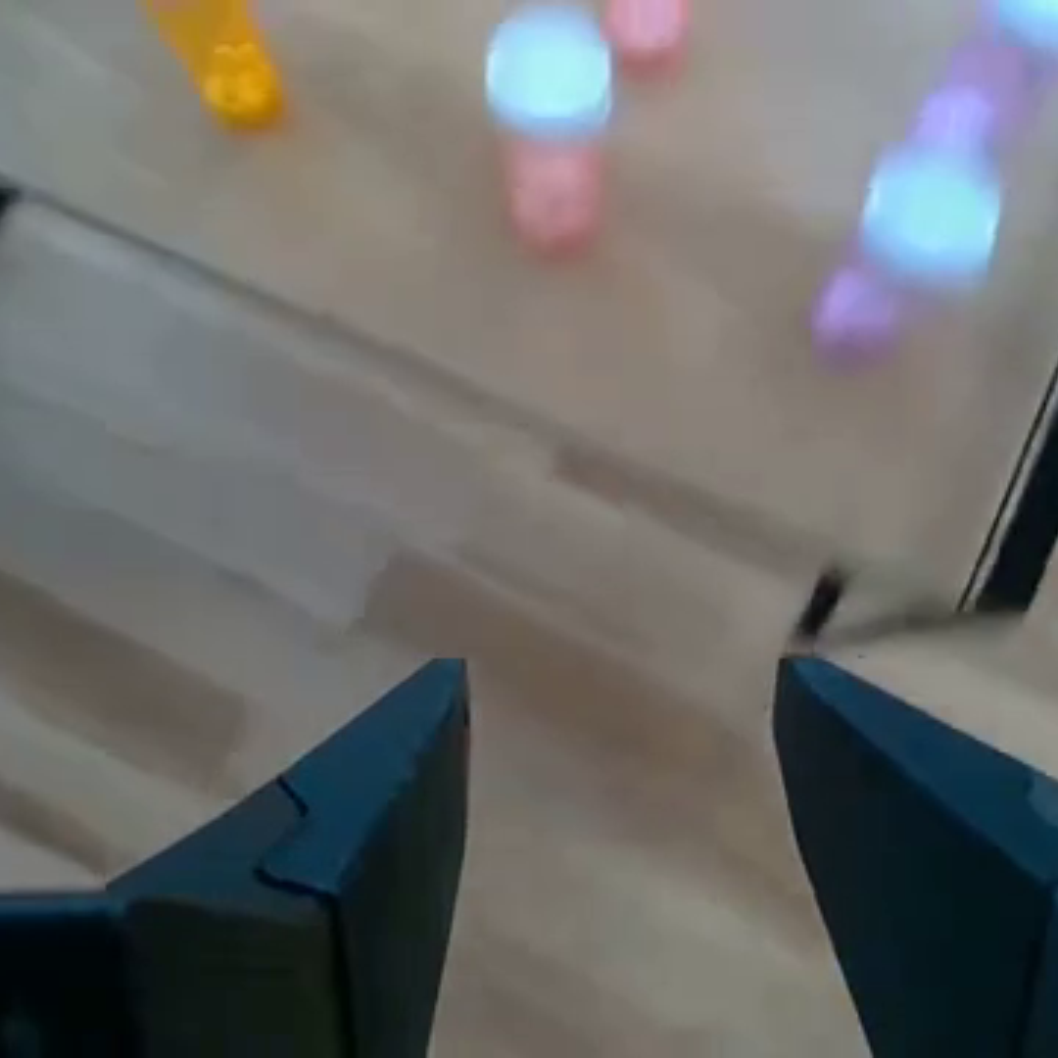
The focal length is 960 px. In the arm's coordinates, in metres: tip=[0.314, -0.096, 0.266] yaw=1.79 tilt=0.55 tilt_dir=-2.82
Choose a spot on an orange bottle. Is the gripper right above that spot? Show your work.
Orange bottle: pixel (245, 89)
Spot straight below the gripper: (617, 704)
Gap right in the image ≈ -0.100 m
Gap up in the image ≈ 0.161 m
Image right, in the arm's axes = (cos(yaw), sin(yaw)) = (cos(1.79), sin(1.79)) = (-0.217, 0.976)
Image up, in the arm's axes = (-sin(yaw), cos(yaw)) = (-0.976, -0.217)
Move = gap right × image right + gap up × image up = -0.100 × (-0.217, 0.976) + 0.161 × (-0.976, -0.217) = (-0.135, -0.133) m
New position = tip + move = (0.314, -0.096) + (-0.135, -0.133) = (0.179, -0.229) m
Length of the move = √((-0.135)² + (-0.133)²) = 0.190 m
Lined up (within 0.02 m)? 0.190 ≥ 0.02, so no
